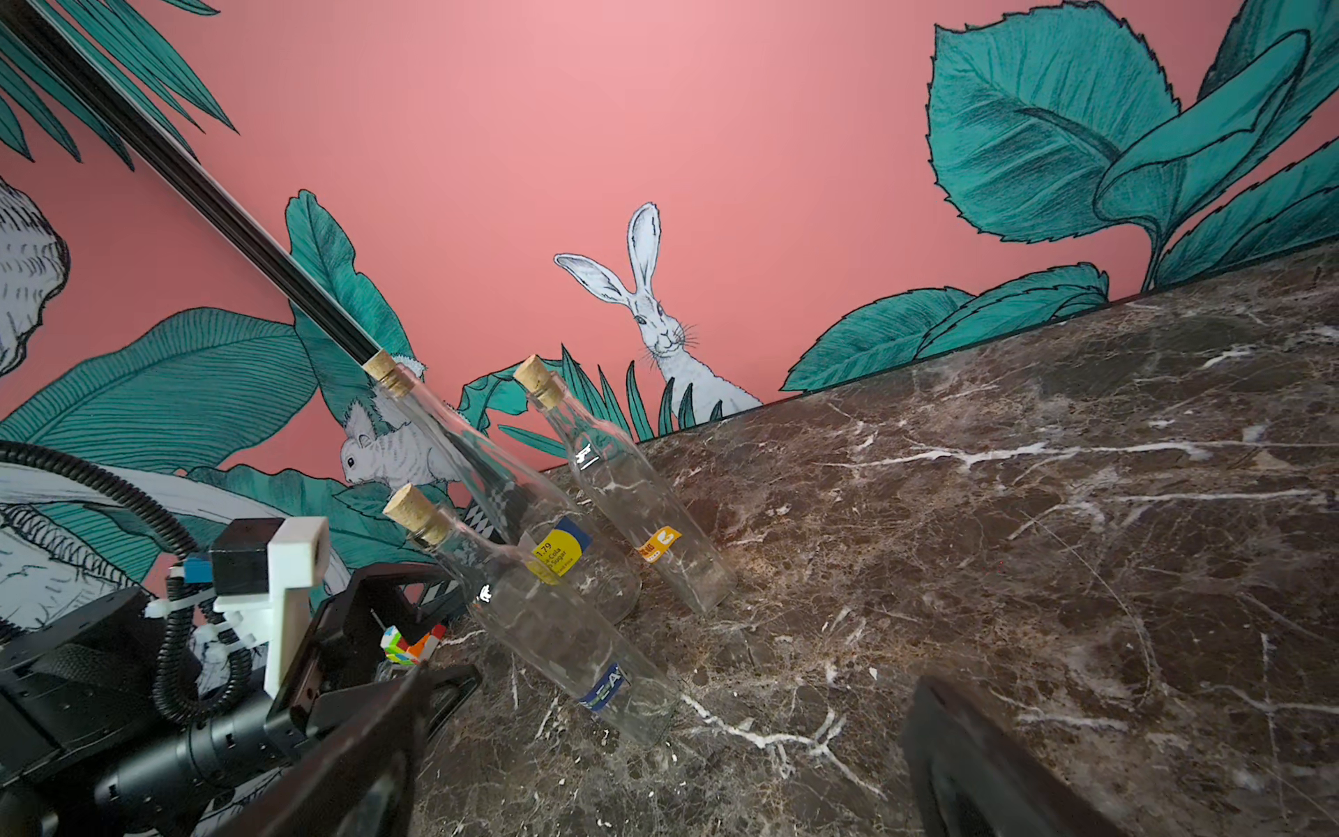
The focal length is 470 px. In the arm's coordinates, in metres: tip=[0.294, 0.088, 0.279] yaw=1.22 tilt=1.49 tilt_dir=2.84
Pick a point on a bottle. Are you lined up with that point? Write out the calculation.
Bottle: pixel (527, 608)
Spot straight below the gripper: below the image
Error right in the image ~ -0.168 m
Error up in the image ~ 0.155 m
Image right, in the arm's axes = (cos(yaw), sin(yaw)) = (cos(1.22), sin(1.22)) = (0.344, 0.939)
Image up, in the arm's axes = (-sin(yaw), cos(yaw)) = (-0.939, 0.344)
Move = error right * image right + error up * image up = -0.168 * (0.344, 0.939) + 0.155 * (-0.939, 0.344) = (-0.203, -0.104) m
Goal = tip + move = (0.294, 0.088) + (-0.203, -0.104) = (0.091, -0.016) m
Distance to move = sqrt((-0.203)**2 + (-0.104)**2) = 0.228 m
Lined up (within 0.02 m)? 0.228 >= 0.02, so no
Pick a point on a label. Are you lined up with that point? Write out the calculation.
Label: pixel (616, 678)
Spot straight below the gripper: below the image
Error right in the image ~ -0.157 m
Error up in the image ~ 0.152 m
Image right, in the arm's axes = (cos(yaw), sin(yaw)) = (cos(1.22), sin(1.22)) = (0.344, 0.939)
Image up, in the arm's axes = (-sin(yaw), cos(yaw)) = (-0.939, 0.344)
Move = error right * image right + error up * image up = -0.157 * (0.344, 0.939) + 0.152 * (-0.939, 0.344) = (-0.197, -0.095) m
Goal = tip + move = (0.294, 0.088) + (-0.197, -0.095) = (0.097, -0.007) m
Distance to move = sqrt((-0.197)**2 + (-0.095)**2) = 0.219 m
Lined up (within 0.02 m)? 0.219 >= 0.02, so no
